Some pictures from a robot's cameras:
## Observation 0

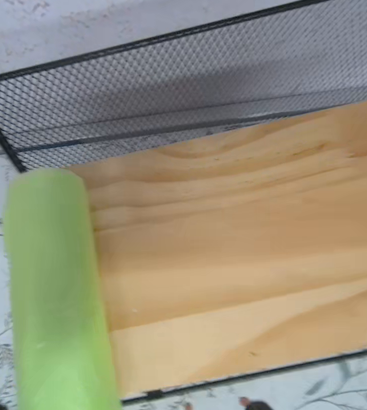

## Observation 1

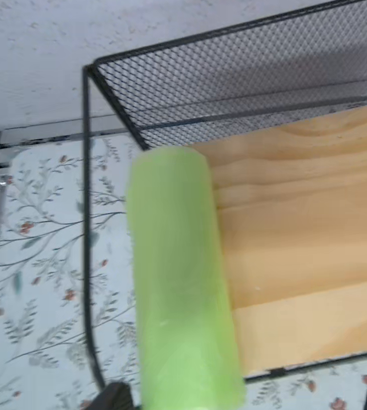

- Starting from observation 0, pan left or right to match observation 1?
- Left
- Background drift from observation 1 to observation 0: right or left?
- Left
